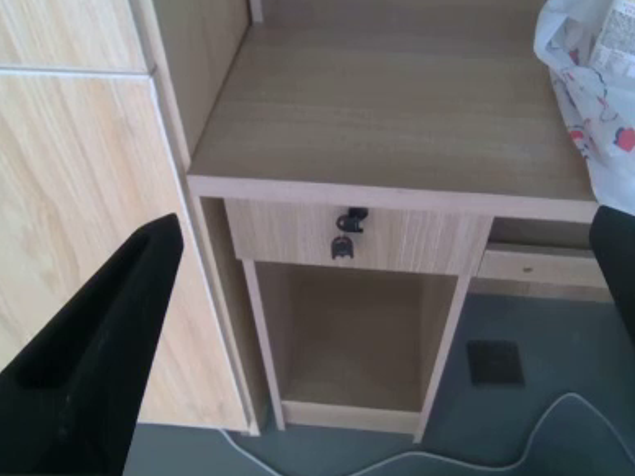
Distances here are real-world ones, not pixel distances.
From the spot at pixel <28, 56> to the spot at pixel <270, 267> it is 39 cm.
From where the picture was taken, the spot at pixel <234, 126> is about 57 cm away.
Measured from the camera, the spot at pixel <262, 205> is 55 cm away.
From the lens, the spot at pixel <632, 447> is about 96 cm away.
The camera sees the spot at pixel <604, 300> at a depth of 116 cm.
